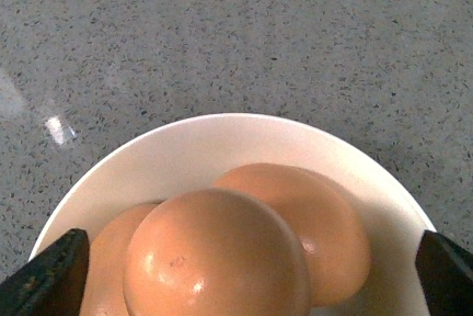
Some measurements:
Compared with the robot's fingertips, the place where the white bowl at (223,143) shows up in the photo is higher.
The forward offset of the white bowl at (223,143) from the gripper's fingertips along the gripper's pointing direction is 5.4 cm.
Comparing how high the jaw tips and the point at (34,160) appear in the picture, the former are lower.
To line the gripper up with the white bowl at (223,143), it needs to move 0.4 cm left.
